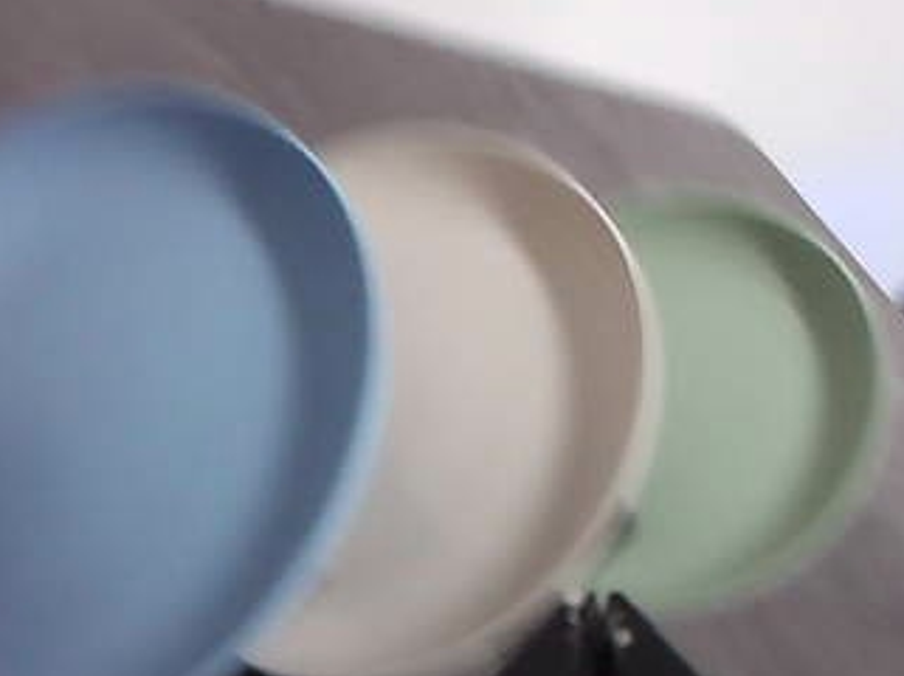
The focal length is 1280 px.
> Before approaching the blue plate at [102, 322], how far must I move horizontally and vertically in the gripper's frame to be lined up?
Left 5.8 inches, down 1.8 inches
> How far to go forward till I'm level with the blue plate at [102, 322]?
9.8 inches
